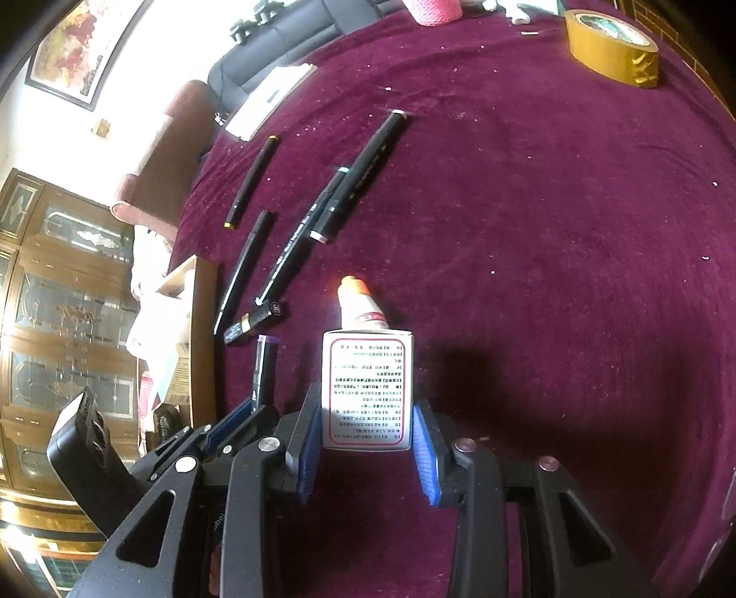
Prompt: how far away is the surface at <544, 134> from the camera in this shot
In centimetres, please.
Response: About 14.7 cm from the camera.

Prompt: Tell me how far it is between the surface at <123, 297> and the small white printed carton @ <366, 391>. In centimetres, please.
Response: Best guess: 336.9 cm.

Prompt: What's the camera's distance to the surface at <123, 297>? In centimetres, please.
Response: It's roughly 224.3 cm from the lens.

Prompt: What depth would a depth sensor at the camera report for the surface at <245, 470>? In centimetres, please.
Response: 6.5 cm.

